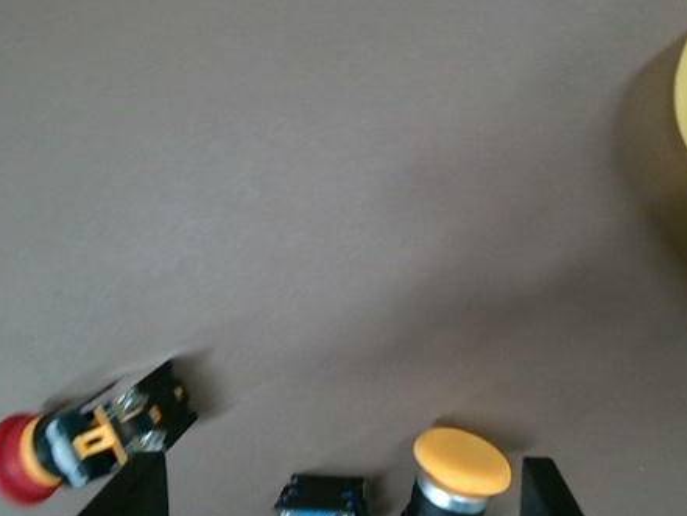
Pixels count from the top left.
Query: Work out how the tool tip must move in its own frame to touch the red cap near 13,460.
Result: 139 millimeters left / 33 millimeters down / 72 millimeters forward
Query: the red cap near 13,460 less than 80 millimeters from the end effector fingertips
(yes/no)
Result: no
